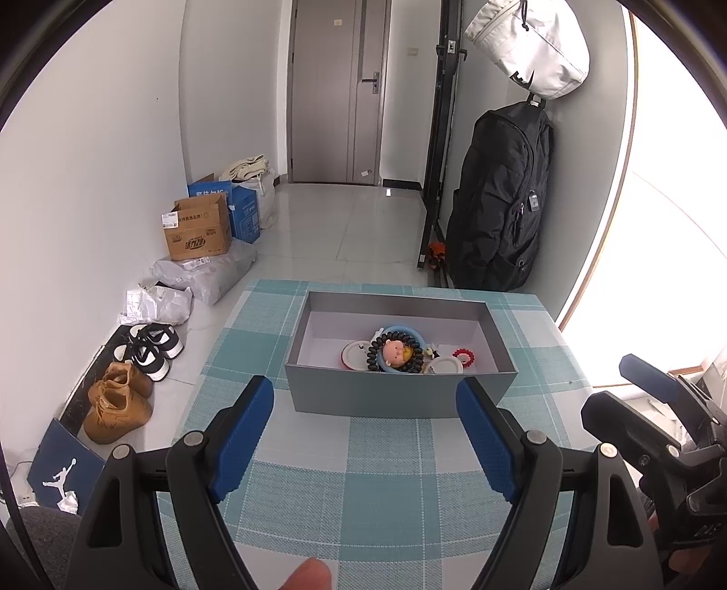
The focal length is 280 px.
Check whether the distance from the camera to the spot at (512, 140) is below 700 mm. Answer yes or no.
yes
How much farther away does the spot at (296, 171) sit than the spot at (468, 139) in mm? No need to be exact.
Roughly 1396 mm.
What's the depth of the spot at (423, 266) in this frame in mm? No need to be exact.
1234 mm from the camera.
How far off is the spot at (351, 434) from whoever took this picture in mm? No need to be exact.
That's 215 mm.
